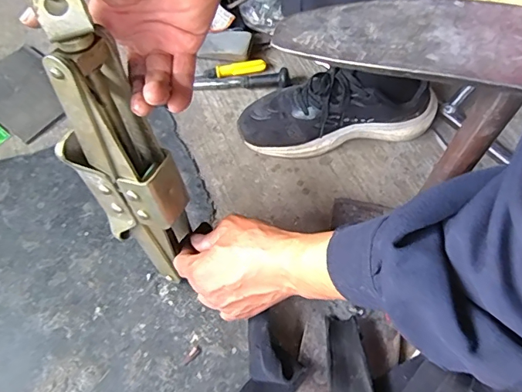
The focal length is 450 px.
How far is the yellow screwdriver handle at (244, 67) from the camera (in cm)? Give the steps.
Endpoints: (214, 73), (267, 65)
True span ≈ 8.0 cm
Span in pixels = √((267 − 214)² + (73 − 65)²) = 54 px
Depth = focal length × true span ÷ span in pixels = 450 × 8.0 ÷ 54 = 66.7 cm
